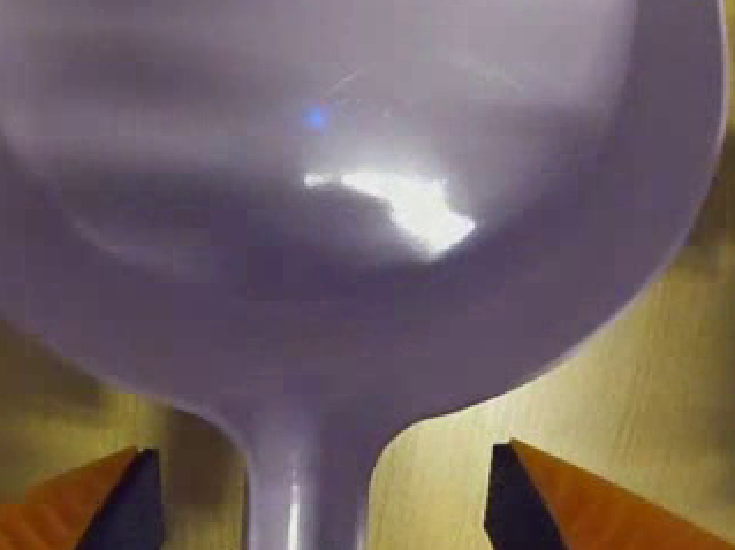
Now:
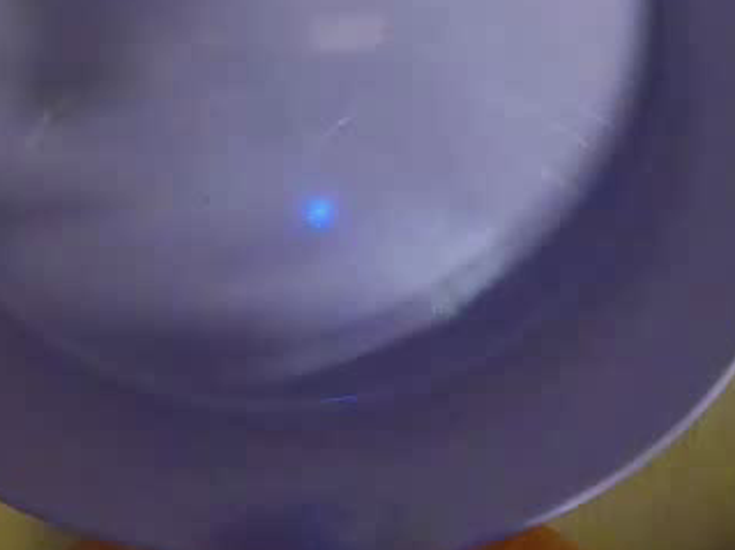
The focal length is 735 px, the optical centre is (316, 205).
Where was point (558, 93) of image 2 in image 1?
[475, 42]
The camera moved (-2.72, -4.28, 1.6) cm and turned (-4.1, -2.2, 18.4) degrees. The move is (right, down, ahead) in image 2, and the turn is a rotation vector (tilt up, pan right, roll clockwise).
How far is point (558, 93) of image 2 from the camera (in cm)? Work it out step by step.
Same point in image 1: (475, 42)
Lens distortion: too large to triangulate
Estimated depth ≈ 16.1 cm
